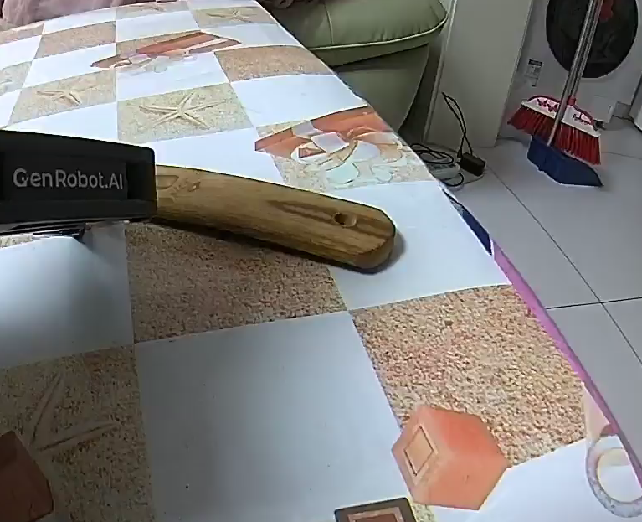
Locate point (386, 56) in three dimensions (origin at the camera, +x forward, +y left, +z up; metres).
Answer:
(0.945, -0.134, 0.402)

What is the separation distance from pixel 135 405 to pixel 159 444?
0.046 ft

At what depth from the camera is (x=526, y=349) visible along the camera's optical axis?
0.155m

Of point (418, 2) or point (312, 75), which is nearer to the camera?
point (312, 75)

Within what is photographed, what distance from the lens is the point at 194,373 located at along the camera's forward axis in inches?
5.37

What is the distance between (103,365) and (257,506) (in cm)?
6.1

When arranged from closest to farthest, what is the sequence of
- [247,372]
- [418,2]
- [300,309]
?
[247,372]
[300,309]
[418,2]

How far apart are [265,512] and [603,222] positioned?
1.549 metres

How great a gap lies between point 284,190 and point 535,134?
1.538m

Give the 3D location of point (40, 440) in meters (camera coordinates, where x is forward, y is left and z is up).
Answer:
(0.114, 0.073, -0.044)

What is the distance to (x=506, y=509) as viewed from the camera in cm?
11.3

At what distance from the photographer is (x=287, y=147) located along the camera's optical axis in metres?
0.236

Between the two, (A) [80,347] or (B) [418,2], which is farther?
(B) [418,2]

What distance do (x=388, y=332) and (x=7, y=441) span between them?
115 millimetres

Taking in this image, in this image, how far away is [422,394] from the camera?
0.138 meters

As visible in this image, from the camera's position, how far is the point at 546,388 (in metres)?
0.144

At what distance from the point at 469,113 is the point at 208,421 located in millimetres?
1507

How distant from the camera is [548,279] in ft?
3.715

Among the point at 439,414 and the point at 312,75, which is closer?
the point at 439,414

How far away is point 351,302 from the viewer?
0.164m

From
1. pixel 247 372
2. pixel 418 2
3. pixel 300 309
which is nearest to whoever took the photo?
pixel 247 372

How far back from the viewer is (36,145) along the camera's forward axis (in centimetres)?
9.9

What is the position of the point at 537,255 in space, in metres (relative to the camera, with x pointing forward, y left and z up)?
(1.195, -0.532, 0.036)
